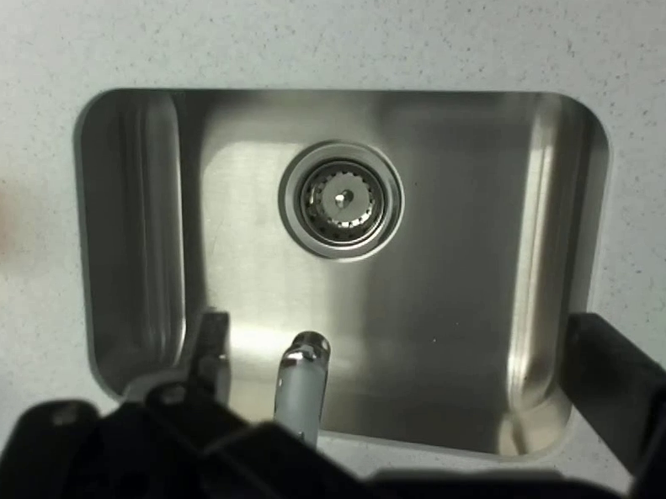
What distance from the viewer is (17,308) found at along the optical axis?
508 millimetres

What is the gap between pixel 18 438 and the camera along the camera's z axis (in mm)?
98

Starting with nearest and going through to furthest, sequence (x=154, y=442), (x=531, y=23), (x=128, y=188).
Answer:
(x=154, y=442) < (x=531, y=23) < (x=128, y=188)

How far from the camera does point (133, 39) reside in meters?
0.437

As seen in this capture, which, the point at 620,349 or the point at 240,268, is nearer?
the point at 620,349

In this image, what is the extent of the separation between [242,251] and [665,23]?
0.396 meters

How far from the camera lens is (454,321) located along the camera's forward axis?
0.606 m

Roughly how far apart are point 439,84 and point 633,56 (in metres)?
0.114

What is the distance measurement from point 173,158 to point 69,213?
0.452 feet

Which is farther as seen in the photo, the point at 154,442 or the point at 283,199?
the point at 283,199

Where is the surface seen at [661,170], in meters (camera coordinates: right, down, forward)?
(0.203, -0.049, 0.407)

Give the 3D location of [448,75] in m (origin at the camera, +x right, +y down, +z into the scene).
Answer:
(0.074, -0.113, 0.412)

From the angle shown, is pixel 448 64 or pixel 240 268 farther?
pixel 240 268

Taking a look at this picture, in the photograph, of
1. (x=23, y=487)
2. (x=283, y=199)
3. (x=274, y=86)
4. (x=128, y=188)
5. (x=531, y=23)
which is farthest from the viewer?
(x=283, y=199)

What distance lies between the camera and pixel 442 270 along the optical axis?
599 millimetres

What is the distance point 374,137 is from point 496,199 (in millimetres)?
123

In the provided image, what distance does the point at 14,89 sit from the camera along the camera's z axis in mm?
461

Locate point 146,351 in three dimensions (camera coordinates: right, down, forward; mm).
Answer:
(-189, 103, 610)

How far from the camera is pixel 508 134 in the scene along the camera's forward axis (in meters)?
0.552

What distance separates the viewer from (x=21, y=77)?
0.457 meters

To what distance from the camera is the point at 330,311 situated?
2.063ft

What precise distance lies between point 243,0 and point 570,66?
0.708 feet

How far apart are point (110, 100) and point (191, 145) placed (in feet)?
0.417
